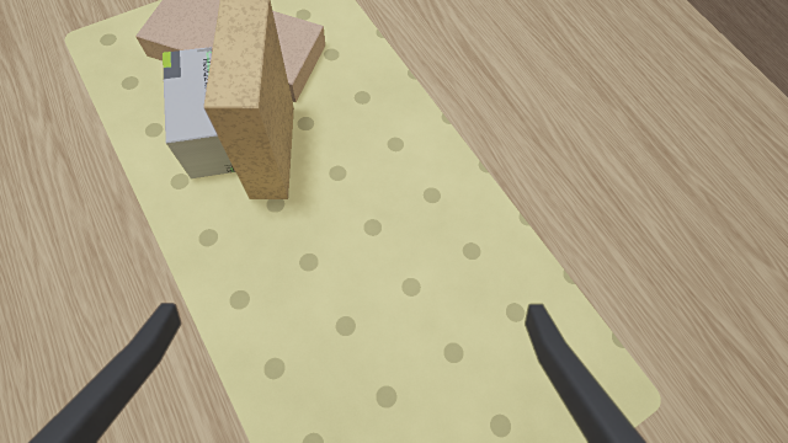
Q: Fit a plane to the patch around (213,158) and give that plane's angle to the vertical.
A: 0 deg
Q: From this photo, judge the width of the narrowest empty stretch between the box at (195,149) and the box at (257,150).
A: 1.2 centimeters
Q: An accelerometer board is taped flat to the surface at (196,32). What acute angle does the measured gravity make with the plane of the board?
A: 90 deg
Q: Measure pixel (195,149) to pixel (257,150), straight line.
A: 6.5 centimeters
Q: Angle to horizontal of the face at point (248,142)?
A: 90 deg
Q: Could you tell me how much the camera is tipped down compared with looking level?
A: 66 deg
